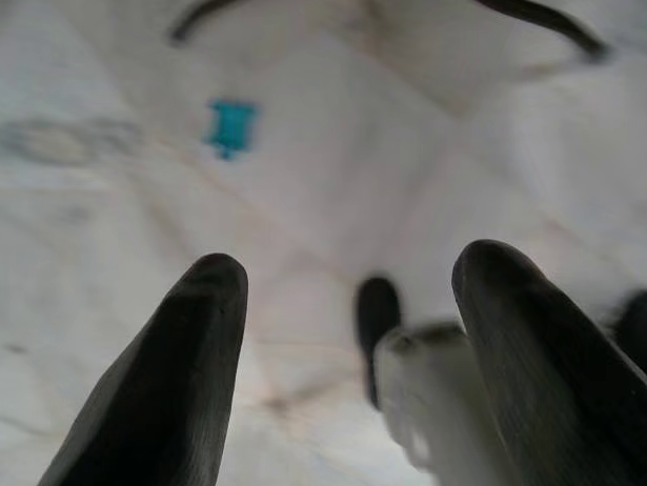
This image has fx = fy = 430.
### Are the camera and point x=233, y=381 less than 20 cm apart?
Yes.

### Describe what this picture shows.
Two dark gripper fingers point over a blurry, pale marble-like floor with a small teal object on it, a person's dark shoe and light trouser leg below, and dark curved pieces at the top.

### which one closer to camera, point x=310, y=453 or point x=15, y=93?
Point x=310, y=453.

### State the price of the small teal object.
Can't tell from the photo.

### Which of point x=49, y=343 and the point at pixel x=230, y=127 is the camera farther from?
Point x=49, y=343.

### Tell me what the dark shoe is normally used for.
It is worn to protect and cover the foot while walking.

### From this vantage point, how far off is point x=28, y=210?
74.8 cm.

